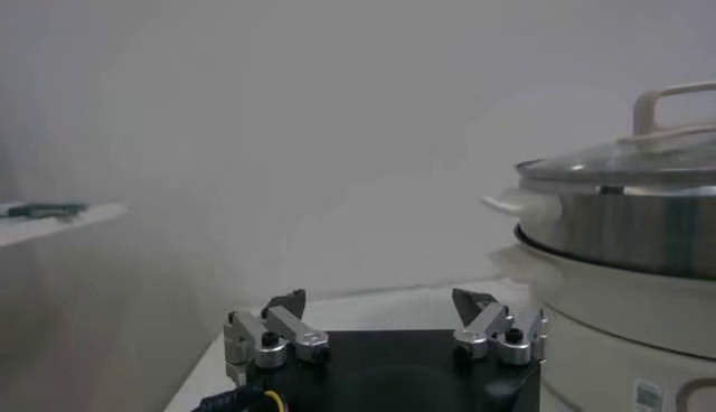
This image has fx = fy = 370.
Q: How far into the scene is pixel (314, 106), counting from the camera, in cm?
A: 60.4 cm
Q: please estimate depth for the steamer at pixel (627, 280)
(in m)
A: 0.256 m
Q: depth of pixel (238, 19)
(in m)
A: 0.575 m
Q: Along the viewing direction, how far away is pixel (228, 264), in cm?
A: 64.0 cm
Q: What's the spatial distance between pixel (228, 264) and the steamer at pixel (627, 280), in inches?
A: 22.4 in
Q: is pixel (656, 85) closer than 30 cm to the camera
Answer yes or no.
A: no
